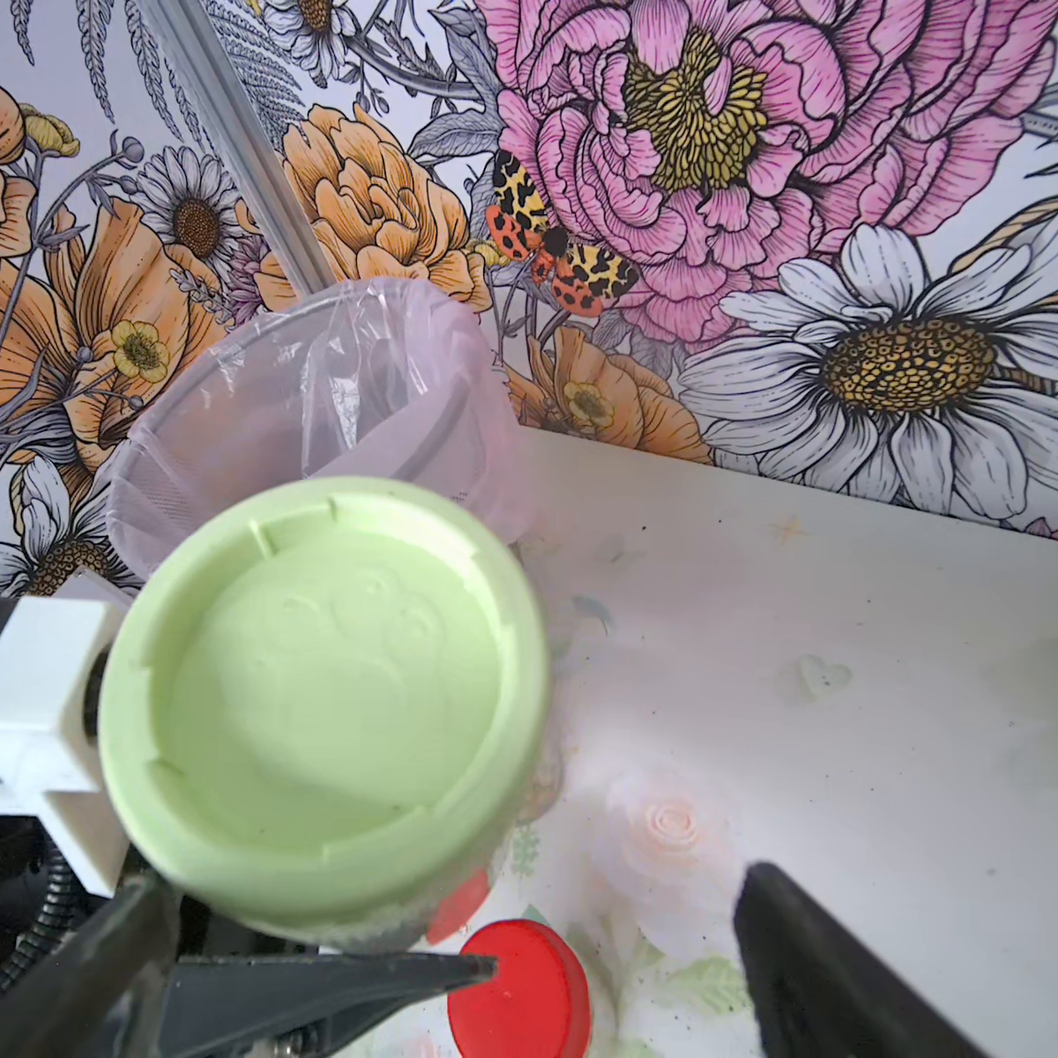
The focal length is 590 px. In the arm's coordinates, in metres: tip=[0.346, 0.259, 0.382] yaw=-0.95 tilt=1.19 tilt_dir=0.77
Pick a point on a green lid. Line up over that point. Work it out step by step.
Green lid: pixel (331, 705)
Spot straight below the gripper: (460, 891)
Error right in the image ≈ -0.021 m
Error up in the image ≈ 0.027 m
Image right, in the arm's axes = (cos(yaw), sin(yaw)) = (cos(-0.95), sin(-0.95)) = (0.582, -0.813)
Image up, in the arm's axes = (-sin(yaw), cos(yaw)) = (0.813, 0.582)
Move = error right × image right + error up × image up = -0.021 × (0.582, -0.813) + 0.027 × (0.813, 0.582) = (0.010, 0.033) m
New position = tip + move = (0.346, 0.259) + (0.010, 0.033) = (0.356, 0.292) m
Length of the move = √(0.010² + 0.033²) = 0.034 m
Lined up before the move (within 0.02 m)? 0.034 ≥ 0.02, so no
